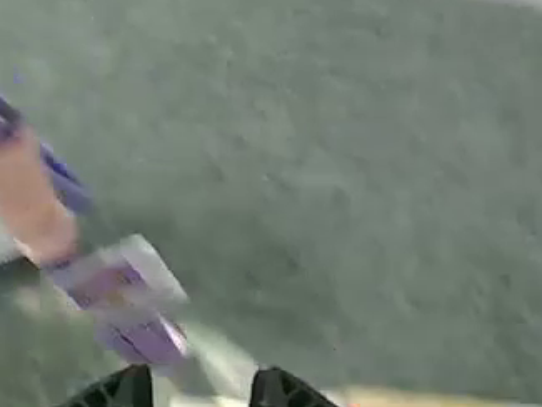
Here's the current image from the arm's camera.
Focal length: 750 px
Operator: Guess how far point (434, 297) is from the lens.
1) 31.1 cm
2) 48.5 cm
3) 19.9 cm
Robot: 1
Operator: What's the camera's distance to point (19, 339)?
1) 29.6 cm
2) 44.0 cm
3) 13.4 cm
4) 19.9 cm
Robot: 1
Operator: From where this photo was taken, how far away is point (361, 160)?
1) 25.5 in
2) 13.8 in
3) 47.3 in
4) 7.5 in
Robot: 2
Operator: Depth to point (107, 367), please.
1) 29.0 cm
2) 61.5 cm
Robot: 1
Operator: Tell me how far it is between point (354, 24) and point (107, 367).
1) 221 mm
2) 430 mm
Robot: 1
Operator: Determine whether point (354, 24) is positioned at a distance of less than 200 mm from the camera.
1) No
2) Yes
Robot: 1
